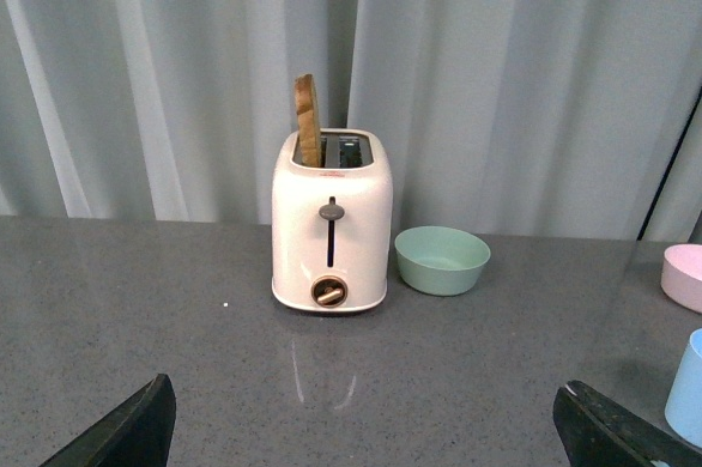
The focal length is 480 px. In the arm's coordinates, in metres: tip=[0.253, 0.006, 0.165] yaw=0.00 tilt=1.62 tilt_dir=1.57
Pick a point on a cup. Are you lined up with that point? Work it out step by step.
Cup: pixel (684, 400)
Going straight down, the gripper lands: below the picture
Error right in the picture ≈ 0.310 m
Error up in the picture ≈ 0.235 m
Picture right, in the arm's axes = (cos(yaw), sin(yaw)) = (cos(0.00), sin(0.00)) = (1.000, 0.000)
Picture up, in the arm's axes = (-sin(yaw), cos(yaw)) = (0.000, 1.000)
Move = error right × picture right + error up × picture up = 0.310 × (1.000, 0.000) + 0.235 × (0.000, 1.000) = (0.310, 0.235) m
Goal = tip + move = (0.253, 0.006) + (0.310, 0.235) = (0.563, 0.241) m
Length of the move = √(0.310² + 0.235²) = 0.389 m
Lined up (within 0.02 m)? 0.389 ≥ 0.02, so no
